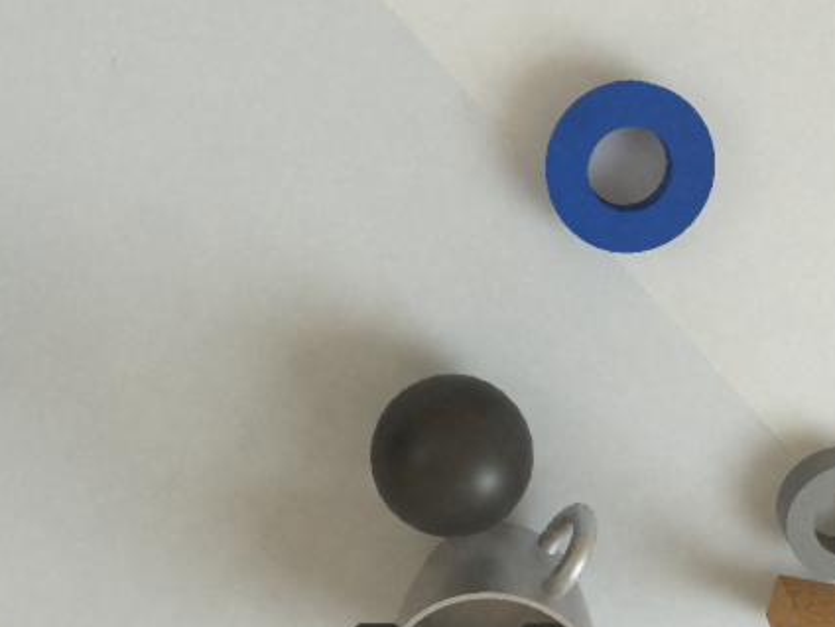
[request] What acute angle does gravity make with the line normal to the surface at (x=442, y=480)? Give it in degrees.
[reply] 7 deg
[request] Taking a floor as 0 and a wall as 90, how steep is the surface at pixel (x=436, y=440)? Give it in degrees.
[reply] 34 deg
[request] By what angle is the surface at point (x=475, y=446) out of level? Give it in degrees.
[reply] 35 deg
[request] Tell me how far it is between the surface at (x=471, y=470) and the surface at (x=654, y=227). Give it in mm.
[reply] 117 millimeters
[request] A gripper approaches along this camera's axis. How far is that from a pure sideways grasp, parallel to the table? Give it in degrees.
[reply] 74 deg
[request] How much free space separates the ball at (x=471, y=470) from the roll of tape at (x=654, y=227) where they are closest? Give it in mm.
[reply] 67 millimeters
